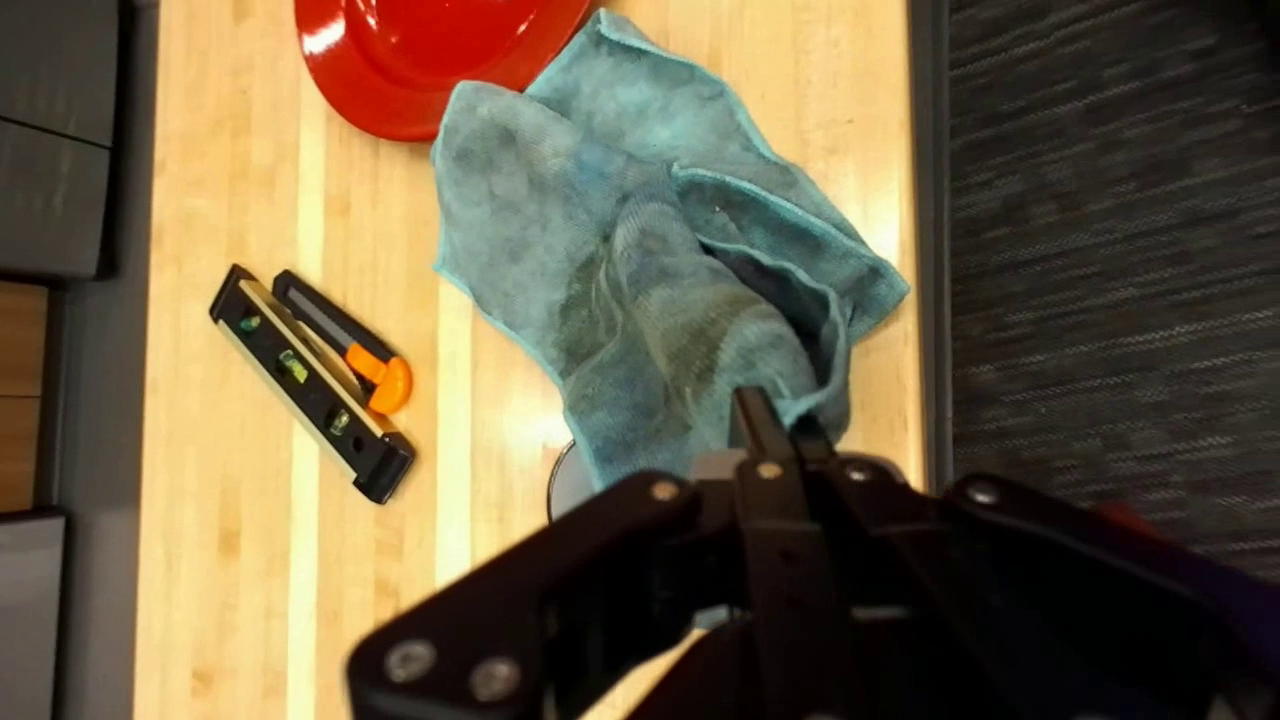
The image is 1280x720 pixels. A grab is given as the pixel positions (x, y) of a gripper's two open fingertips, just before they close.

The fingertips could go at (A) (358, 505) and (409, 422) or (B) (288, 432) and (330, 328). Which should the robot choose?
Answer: B

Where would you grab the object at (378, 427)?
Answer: [[289, 422], [331, 342]]

